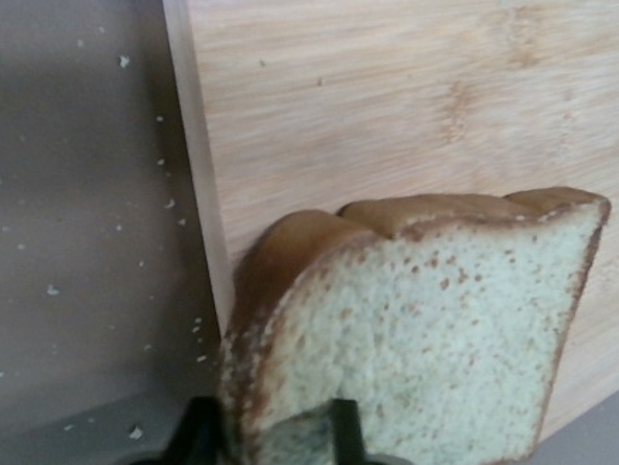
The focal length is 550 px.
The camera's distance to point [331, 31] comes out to 14 cm.
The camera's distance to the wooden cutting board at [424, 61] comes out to 16 cm.
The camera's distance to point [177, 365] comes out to 16 cm.
